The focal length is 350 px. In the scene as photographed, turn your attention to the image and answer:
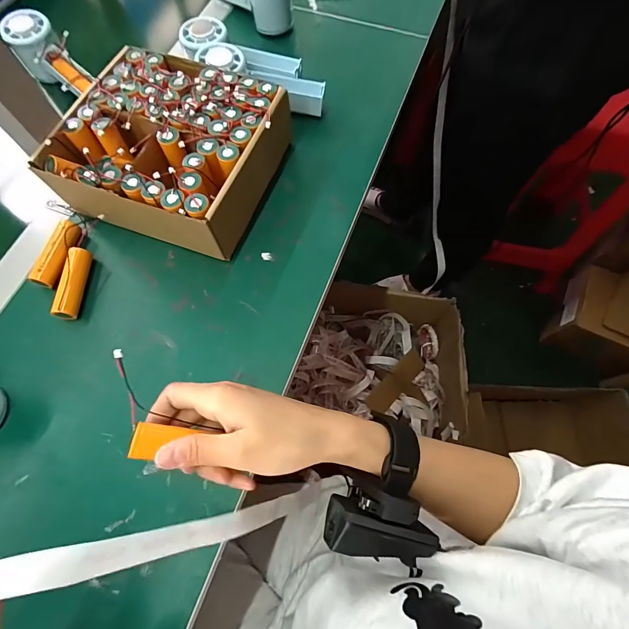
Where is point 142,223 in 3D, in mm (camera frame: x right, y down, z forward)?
(-180, -95, 370)

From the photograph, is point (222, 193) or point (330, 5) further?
point (330, 5)

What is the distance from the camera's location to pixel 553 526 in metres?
0.200

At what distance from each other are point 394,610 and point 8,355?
0.393m

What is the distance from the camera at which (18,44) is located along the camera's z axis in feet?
1.450

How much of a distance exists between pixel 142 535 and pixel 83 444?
129 mm

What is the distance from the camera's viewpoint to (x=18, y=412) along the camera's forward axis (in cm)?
32.3

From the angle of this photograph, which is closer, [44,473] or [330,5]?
[44,473]

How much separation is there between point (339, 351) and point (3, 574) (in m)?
0.698

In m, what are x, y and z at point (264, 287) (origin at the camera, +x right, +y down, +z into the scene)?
(-0.052, -0.028, 0.367)

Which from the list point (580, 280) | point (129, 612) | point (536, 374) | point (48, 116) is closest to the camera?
point (129, 612)

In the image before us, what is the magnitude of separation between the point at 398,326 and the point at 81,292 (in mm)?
707

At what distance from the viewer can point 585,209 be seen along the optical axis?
41.40 inches

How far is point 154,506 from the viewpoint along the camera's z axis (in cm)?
29.5

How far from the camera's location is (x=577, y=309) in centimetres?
95.4

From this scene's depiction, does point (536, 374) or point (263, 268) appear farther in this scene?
point (536, 374)

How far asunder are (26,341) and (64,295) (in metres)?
0.059

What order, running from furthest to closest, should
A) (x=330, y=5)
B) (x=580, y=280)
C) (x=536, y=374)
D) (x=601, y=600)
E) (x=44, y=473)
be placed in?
(x=536, y=374)
(x=580, y=280)
(x=330, y=5)
(x=44, y=473)
(x=601, y=600)

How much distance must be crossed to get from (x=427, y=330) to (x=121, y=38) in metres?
1.257

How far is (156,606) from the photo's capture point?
10.97 inches

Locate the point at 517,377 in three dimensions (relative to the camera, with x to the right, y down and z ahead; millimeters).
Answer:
(653, 204, 1135)

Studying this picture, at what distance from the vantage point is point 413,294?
79.5 centimetres

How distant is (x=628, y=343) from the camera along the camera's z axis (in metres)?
0.949
